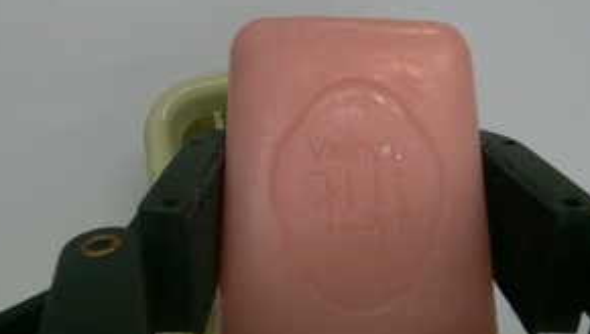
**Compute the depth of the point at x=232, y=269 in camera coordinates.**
Approximately 72 millimeters.

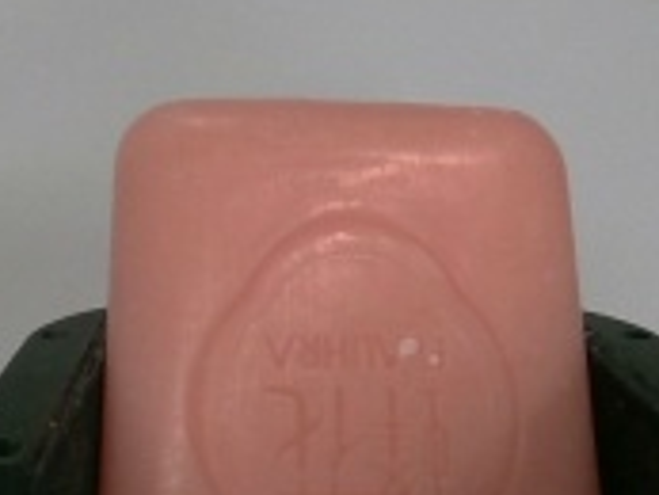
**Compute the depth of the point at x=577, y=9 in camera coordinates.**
Approximately 209 millimeters.

